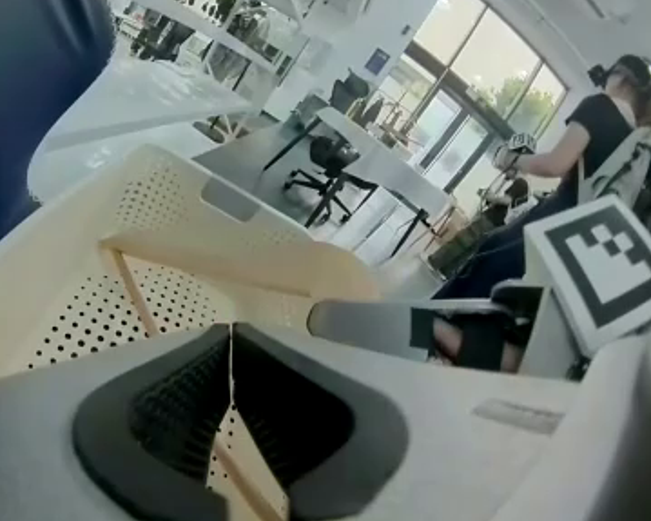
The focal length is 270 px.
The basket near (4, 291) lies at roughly 9 cm from the camera.
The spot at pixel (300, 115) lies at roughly 442 cm from the camera.
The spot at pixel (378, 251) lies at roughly 272 cm from the camera.
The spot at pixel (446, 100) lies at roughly 485 cm from the camera.
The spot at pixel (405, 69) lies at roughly 449 cm from the camera.
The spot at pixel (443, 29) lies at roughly 413 cm from the camera.
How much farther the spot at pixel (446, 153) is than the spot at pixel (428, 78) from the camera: 80 cm.
